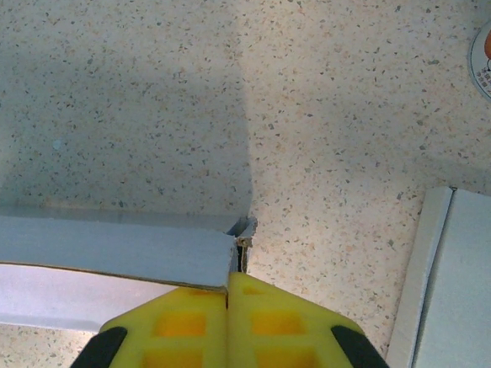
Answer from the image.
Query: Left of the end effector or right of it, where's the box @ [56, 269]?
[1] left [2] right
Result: [1]
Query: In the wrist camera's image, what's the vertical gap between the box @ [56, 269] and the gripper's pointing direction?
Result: up: 0.5 cm
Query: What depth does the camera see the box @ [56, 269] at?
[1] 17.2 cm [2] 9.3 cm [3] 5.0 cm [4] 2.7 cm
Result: [2]
